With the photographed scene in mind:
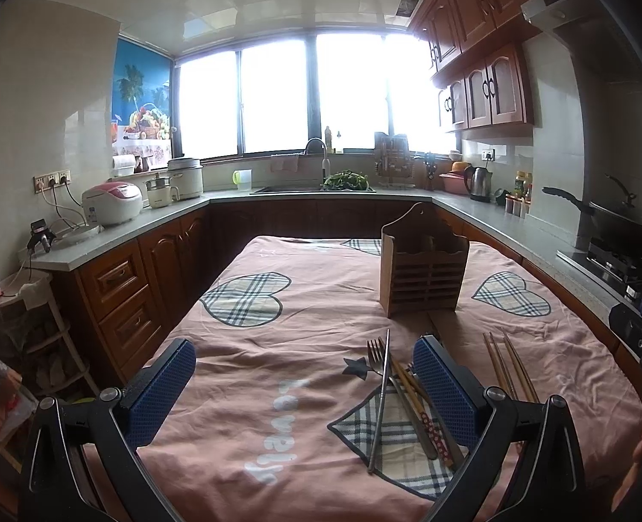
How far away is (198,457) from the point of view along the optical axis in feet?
0.61

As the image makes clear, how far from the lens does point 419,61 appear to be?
163.7 centimetres

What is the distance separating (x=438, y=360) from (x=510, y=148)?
185.9 cm

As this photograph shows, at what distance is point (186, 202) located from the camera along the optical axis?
1.53m

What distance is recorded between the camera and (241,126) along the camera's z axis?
2105 millimetres

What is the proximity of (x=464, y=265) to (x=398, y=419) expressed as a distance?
0.29 m

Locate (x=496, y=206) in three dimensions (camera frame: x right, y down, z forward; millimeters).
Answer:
(1057, -323, 1307)

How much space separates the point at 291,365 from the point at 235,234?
1481 millimetres

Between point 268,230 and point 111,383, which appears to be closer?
point 111,383

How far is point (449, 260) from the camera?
0.41m

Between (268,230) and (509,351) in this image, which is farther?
(268,230)

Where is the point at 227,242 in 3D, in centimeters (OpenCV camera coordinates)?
(-63.1, -12.5, 169.7)

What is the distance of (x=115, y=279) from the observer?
0.81m

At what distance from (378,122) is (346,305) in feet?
6.81

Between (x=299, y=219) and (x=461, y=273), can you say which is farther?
(x=299, y=219)

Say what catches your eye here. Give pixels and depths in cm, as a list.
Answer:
- kettle (480, 184): 145.0 cm
- wooden slatted utensil holder (424, 273): 41.9 cm
- metal chopstick (382, 402): 27.2 cm
- fork (375, 355): 34.8 cm

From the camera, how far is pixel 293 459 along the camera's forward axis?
0.654 ft

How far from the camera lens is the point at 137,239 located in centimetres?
94.8
